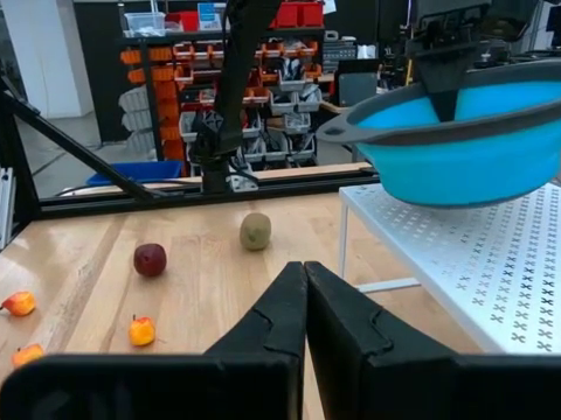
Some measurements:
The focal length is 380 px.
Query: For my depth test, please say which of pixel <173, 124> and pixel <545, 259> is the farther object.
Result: pixel <173, 124>
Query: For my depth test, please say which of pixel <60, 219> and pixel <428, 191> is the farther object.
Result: pixel <60, 219>
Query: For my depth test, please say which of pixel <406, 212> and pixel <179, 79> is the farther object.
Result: pixel <179, 79>
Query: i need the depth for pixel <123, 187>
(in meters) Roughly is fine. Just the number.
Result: 0.71
